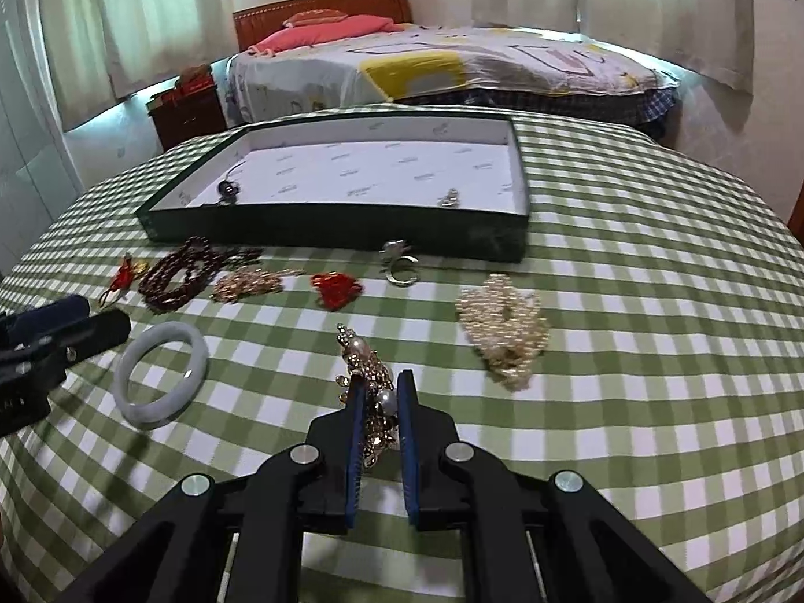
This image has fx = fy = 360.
Question: In the real world, how wide is the red ornament @ (338, 288), in cm?
Answer: 2.0 cm.

Question: Tell me the distance between the camera and the red ornament @ (338, 288).
A. 19.6 cm B. 10.5 cm
Answer: A.

